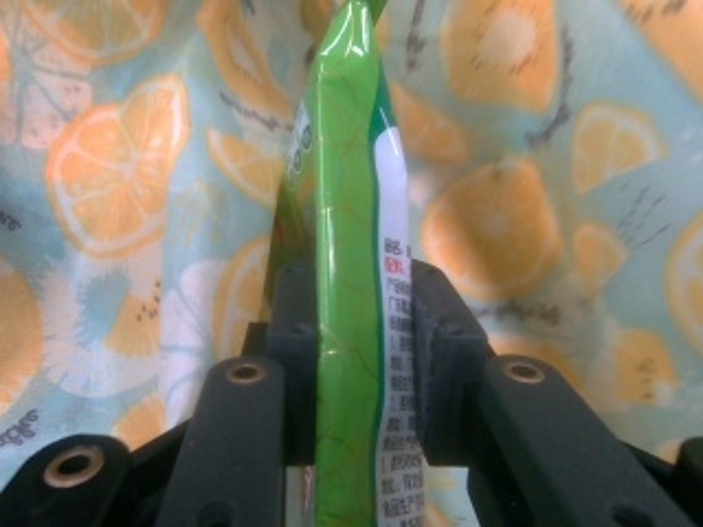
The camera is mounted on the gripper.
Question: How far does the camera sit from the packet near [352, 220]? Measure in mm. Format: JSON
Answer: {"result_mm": 81}

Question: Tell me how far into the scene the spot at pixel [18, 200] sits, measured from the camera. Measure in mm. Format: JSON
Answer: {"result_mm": 116}

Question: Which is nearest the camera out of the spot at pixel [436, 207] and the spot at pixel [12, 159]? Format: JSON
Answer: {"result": "spot at pixel [12, 159]"}

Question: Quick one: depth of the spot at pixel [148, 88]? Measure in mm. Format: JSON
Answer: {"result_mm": 135}

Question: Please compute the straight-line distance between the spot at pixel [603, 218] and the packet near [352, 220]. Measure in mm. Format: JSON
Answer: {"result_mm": 92}

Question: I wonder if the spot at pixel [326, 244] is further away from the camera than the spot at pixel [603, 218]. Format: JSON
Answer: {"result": false}

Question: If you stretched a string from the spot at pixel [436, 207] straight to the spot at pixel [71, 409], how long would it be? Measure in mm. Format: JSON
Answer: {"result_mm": 137}

